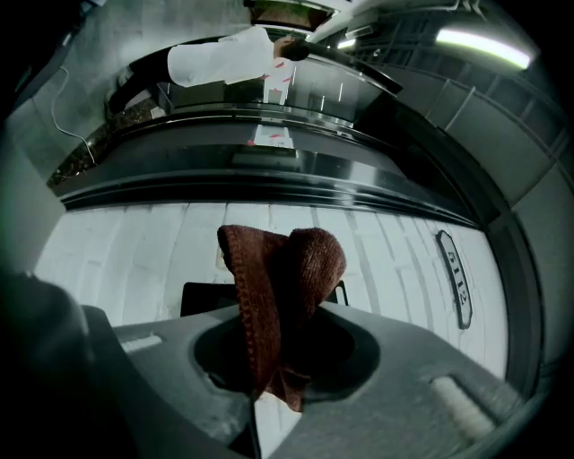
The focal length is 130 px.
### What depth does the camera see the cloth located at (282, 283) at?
7.9 cm

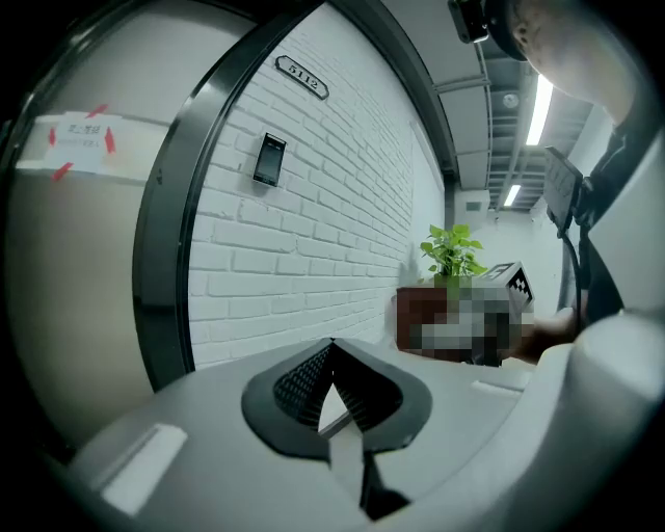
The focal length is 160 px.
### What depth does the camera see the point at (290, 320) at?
50.7 cm

